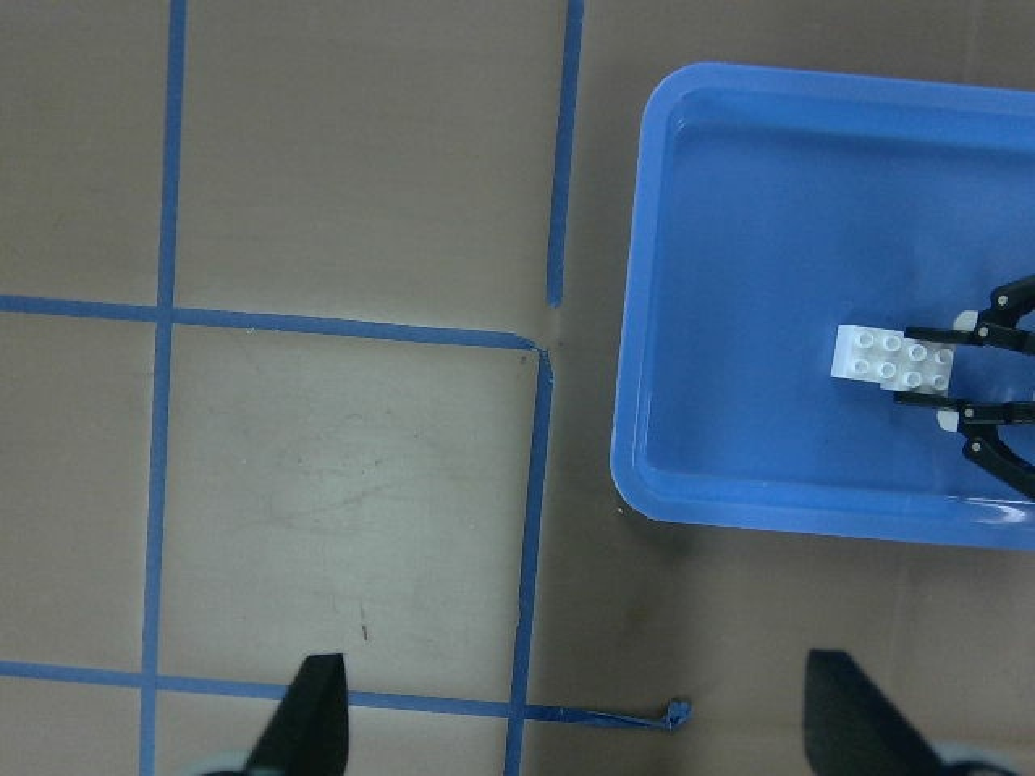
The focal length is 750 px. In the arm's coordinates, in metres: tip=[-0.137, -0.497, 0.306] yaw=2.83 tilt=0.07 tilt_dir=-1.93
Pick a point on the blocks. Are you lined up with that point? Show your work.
Blocks: at (893, 361)
Where the gripper would land: (544, 462)
Offset right in the picture ~ 0.210 m
Offset up in the picture ~ 0.059 m
Picture right, in the arm's axes = (cos(yaw), sin(yaw)) = (cos(2.83), sin(2.83)) = (-0.952, 0.307)
Picture up, in the arm's axes = (-sin(yaw), cos(yaw)) = (-0.307, -0.952)
Move = offset right * picture right + offset up * picture up = 0.210 * (-0.952, 0.307) + 0.059 * (-0.307, -0.952) = (-0.218, 0.008) m
Goal = tip + move = (-0.137, -0.497) + (-0.218, 0.008) = (-0.355, -0.489) m
Distance to move = sqrt((-0.218)**2 + 0.008**2) = 0.218 m
Lined up (within 0.02 m)? 0.218 >= 0.02, so no
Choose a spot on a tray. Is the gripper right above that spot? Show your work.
Tray: at (647, 324)
Where the gripper would land: (544, 462)
Offset right in the picture ~ 0.062 m
Offset up in the picture ~ 0.085 m
Picture right, in the arm's axes = (cos(yaw), sin(yaw)) = (cos(2.83), sin(2.83)) = (-0.952, 0.307)
Picture up, in the arm's axes = (-sin(yaw), cos(yaw)) = (-0.307, -0.952)
Move = offset right * picture right + offset up * picture up = 0.062 * (-0.952, 0.307) + 0.085 * (-0.307, -0.952) = (-0.085, -0.062) m
Goal = tip + move = (-0.137, -0.497) + (-0.085, -0.062) = (-0.222, -0.559) m
Distance to move = sqrt((-0.085)**2 + (-0.062)**2) = 0.105 m
Lined up (within 0.02 m)? 0.105 >= 0.02, so no
